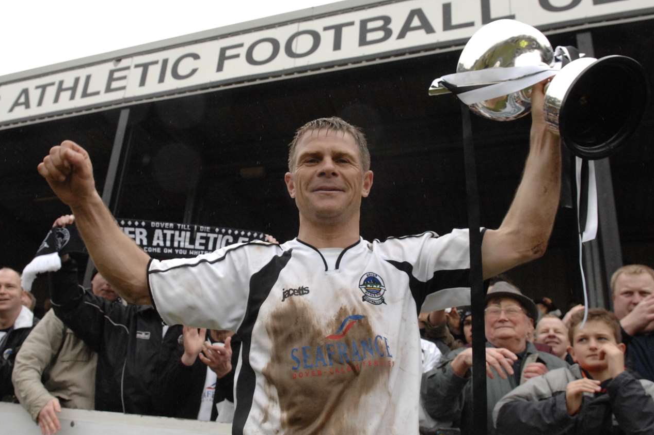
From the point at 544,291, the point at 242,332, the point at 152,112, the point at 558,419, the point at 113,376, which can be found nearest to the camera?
the point at 242,332

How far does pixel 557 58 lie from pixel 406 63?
439 centimetres

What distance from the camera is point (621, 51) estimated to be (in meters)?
6.23

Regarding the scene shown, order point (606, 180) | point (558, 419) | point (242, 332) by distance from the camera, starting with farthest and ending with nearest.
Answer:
point (606, 180)
point (558, 419)
point (242, 332)

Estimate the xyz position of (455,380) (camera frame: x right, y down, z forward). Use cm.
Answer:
(61, 78, 281)

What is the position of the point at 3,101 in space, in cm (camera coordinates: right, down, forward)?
(-443, -159, 770)

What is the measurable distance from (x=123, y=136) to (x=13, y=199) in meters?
6.34

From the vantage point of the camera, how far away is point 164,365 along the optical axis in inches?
141

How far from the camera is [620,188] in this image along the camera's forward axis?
32.9 ft

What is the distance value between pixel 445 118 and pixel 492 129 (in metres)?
0.69

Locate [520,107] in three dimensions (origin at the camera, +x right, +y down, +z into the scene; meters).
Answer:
(0.59, -0.34, 1.79)

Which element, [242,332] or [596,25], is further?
[596,25]

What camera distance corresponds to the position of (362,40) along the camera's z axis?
605 cm

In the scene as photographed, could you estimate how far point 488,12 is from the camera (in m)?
5.53

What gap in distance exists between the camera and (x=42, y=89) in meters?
7.54

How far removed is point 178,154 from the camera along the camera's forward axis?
9152 mm

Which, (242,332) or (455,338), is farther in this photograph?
(455,338)

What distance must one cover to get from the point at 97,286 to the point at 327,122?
325 cm

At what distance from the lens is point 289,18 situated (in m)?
6.46

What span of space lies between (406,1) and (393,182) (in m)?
4.24

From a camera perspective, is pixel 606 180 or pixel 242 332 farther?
pixel 606 180

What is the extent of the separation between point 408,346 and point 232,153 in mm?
7860

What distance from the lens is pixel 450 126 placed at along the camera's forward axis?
8.12 metres
